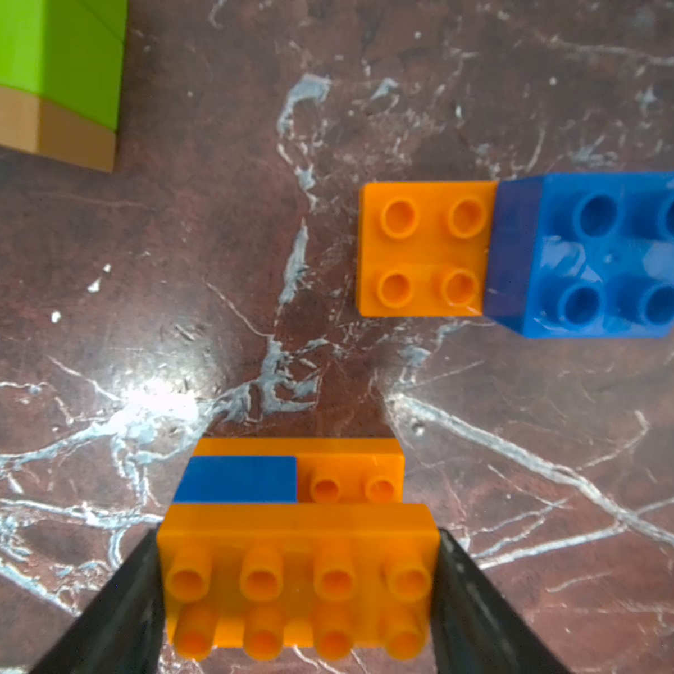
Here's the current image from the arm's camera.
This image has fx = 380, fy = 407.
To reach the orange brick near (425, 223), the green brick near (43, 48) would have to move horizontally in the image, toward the right.
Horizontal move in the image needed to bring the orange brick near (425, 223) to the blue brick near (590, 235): right.
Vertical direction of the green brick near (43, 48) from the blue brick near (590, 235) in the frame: up
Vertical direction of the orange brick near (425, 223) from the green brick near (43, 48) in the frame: down
